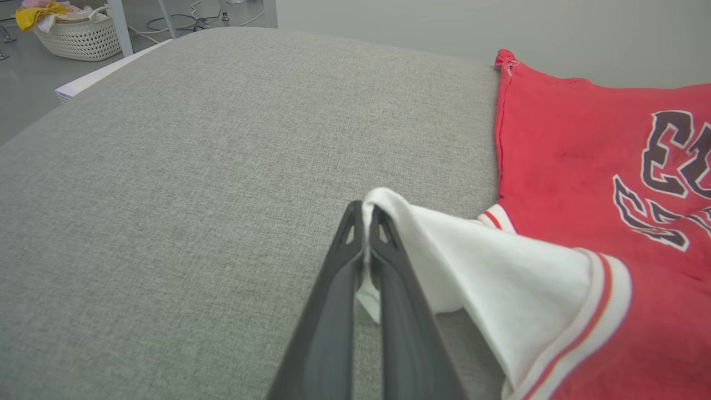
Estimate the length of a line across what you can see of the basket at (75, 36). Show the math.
Physical size ≈ 13.0 cm
Edge pixels: (71, 21), (82, 60)
Apparent size = sqrt((82 - 71)^2 + (60 - 21)^2) = 41 px
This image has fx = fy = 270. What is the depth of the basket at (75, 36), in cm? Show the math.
Depth = focal length * physical size / apparent size = 270 * 13.0 / 41 = 85.6 cm
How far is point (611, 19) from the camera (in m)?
0.465
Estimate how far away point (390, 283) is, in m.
0.070
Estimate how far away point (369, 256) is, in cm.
8.1
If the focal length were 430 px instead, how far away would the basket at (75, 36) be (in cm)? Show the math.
Depth = focal length * physical size / apparent size = 430 * 13.0 / 41 = 136.3 cm
